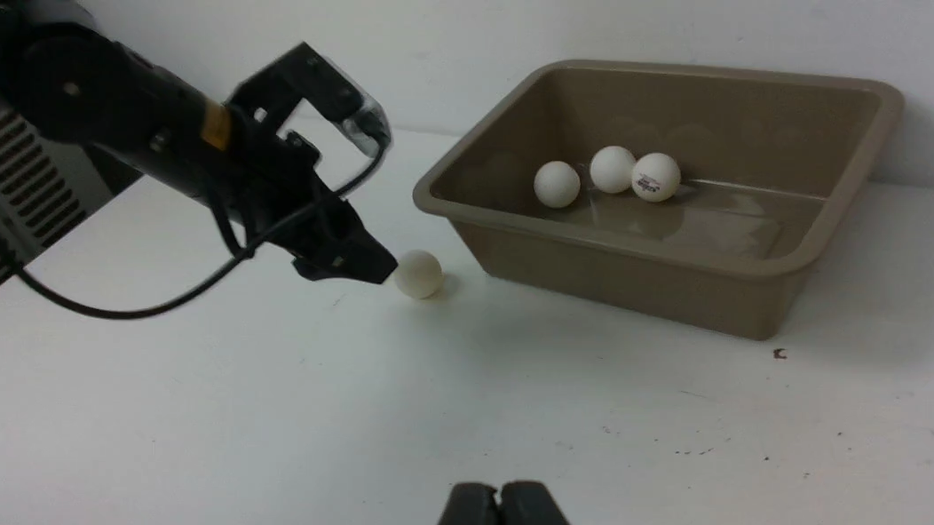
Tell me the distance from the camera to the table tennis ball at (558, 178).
70.1cm
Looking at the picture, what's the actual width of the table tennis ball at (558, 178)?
3.9cm
